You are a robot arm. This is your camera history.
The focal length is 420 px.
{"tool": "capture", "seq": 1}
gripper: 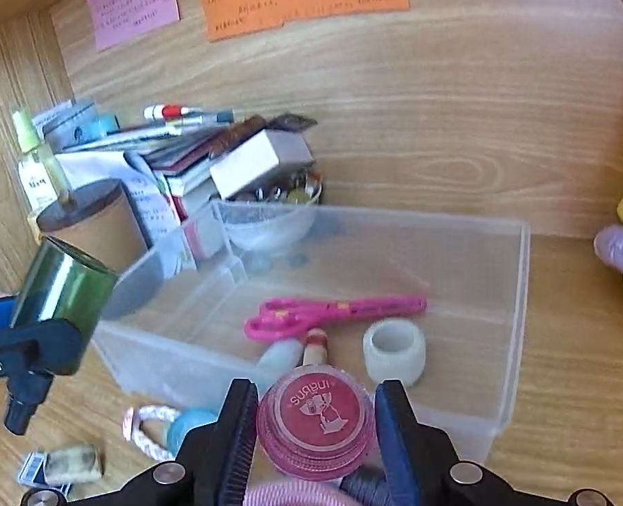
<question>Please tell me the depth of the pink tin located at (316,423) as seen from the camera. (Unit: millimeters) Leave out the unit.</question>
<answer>106</answer>
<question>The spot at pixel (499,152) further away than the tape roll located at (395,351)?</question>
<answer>yes</answer>
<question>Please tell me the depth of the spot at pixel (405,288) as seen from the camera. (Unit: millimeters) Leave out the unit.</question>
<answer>317</answer>
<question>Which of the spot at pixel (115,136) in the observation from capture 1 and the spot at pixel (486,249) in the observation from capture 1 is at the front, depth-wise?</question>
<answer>spot at pixel (486,249) in the observation from capture 1</answer>
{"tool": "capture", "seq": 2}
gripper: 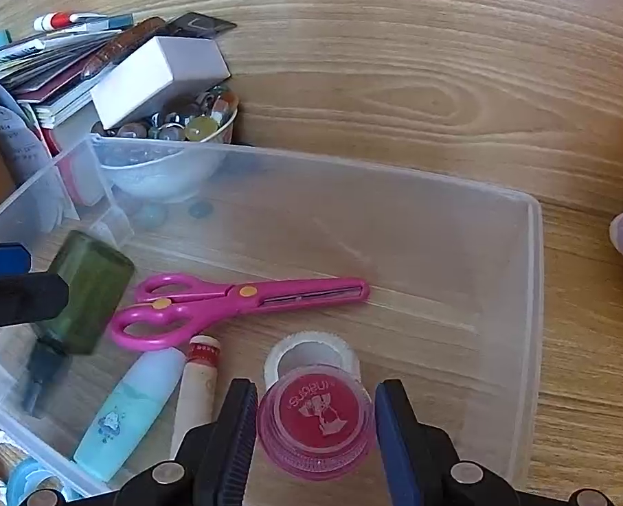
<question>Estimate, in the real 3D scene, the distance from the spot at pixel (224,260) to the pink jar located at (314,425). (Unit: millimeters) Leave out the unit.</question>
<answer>159</answer>
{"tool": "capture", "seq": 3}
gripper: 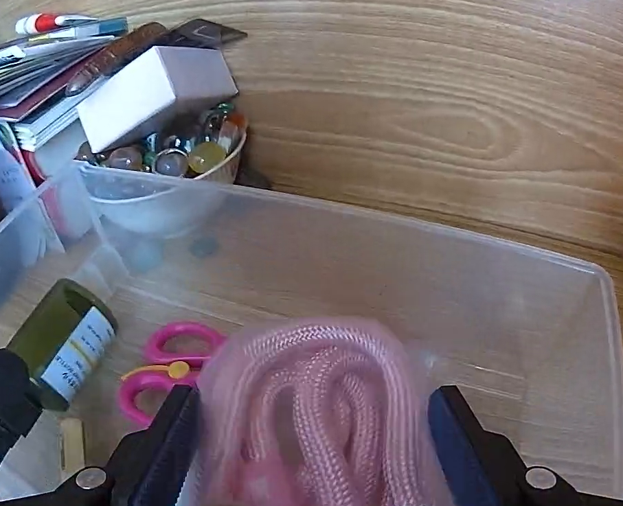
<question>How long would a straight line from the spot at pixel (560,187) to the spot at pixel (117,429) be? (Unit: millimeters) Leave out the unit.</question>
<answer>282</answer>
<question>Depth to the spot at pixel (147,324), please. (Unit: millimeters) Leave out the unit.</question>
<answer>214</answer>
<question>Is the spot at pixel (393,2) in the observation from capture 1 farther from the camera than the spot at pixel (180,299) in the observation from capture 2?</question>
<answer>yes</answer>
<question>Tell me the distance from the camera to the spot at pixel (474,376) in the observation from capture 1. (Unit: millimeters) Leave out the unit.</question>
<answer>245</answer>
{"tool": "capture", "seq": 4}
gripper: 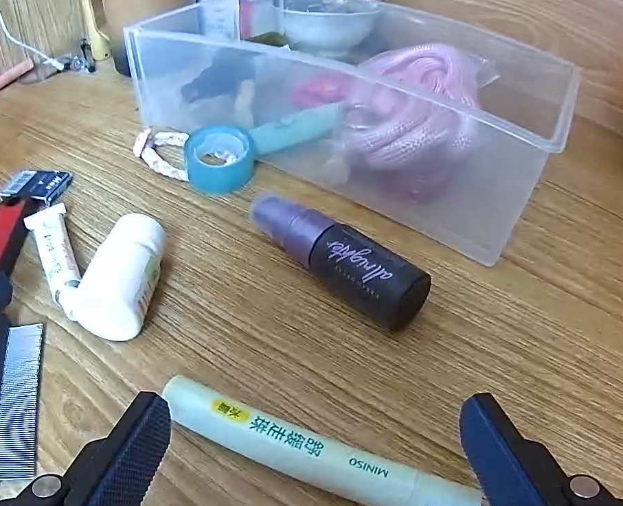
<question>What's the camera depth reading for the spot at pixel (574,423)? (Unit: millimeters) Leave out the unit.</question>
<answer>133</answer>
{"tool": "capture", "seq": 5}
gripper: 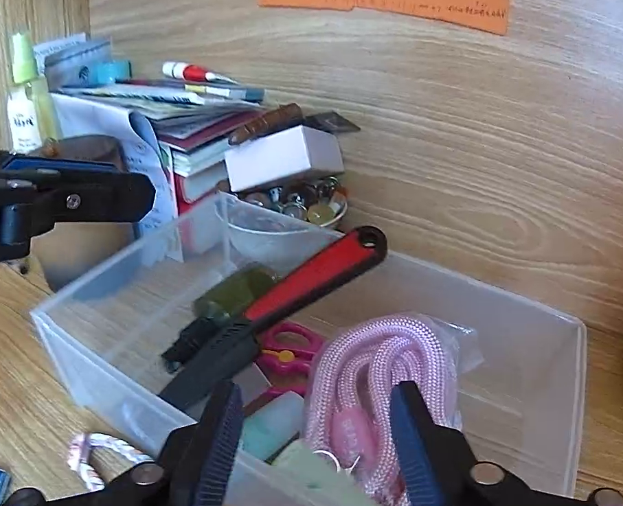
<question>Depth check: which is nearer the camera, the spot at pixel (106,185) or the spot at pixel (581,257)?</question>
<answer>spot at pixel (106,185)</answer>
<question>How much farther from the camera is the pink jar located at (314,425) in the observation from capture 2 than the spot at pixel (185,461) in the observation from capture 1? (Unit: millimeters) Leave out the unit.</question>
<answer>26</answer>
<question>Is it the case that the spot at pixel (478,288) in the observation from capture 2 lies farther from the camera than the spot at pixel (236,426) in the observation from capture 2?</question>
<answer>yes</answer>
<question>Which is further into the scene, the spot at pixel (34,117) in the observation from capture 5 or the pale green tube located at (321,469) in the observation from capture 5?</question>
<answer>spot at pixel (34,117) in the observation from capture 5</answer>
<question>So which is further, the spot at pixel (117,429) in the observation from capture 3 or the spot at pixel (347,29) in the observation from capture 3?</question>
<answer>spot at pixel (347,29) in the observation from capture 3</answer>
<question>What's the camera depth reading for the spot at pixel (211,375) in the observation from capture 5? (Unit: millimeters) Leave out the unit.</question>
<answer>214</answer>
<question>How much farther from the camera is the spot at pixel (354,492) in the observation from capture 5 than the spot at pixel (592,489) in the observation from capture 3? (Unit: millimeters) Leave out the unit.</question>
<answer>47</answer>
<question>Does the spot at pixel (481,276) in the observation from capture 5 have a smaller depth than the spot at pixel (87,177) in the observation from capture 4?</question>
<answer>no</answer>
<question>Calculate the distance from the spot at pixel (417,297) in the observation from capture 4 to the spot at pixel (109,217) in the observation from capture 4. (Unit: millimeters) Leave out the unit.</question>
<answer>165</answer>
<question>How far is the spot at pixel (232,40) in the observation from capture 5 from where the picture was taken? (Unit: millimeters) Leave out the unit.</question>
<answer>364</answer>
